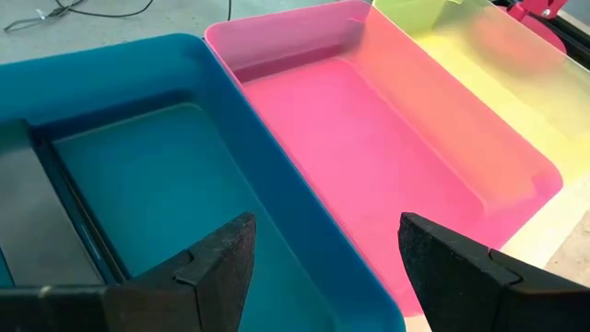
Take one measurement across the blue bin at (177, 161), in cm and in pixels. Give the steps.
Physical size ≈ 12.9 cm
Opposite edges: (123, 264), (272, 138)
Size in pixels = √((272 − 123)² + (264 − 138)²) = 195 px
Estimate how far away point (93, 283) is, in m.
0.136
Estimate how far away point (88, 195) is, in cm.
21.3
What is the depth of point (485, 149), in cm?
27.1
